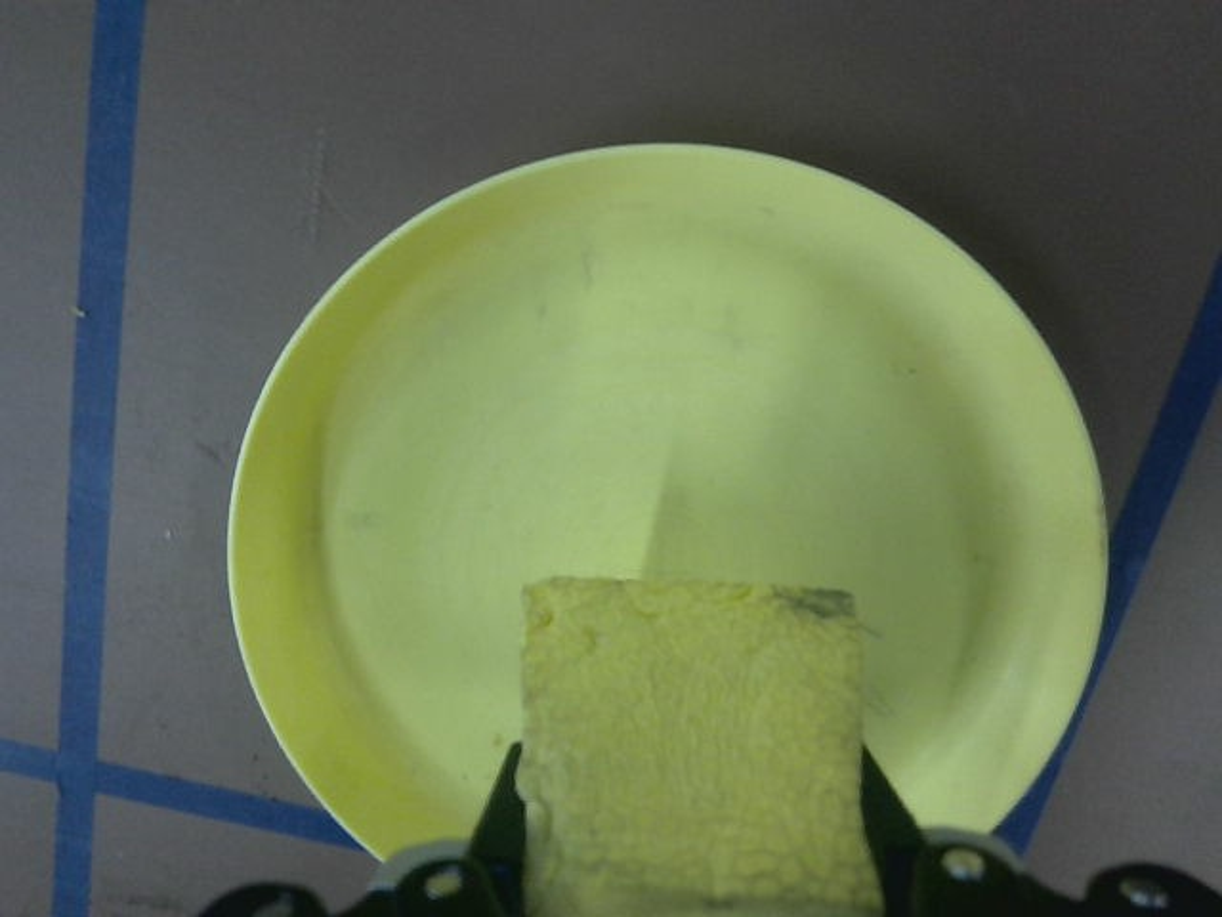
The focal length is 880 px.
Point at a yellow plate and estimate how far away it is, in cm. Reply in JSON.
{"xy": [631, 362], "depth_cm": 19.3}
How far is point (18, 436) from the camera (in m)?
0.205
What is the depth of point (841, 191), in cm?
16.8
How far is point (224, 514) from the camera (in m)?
0.209
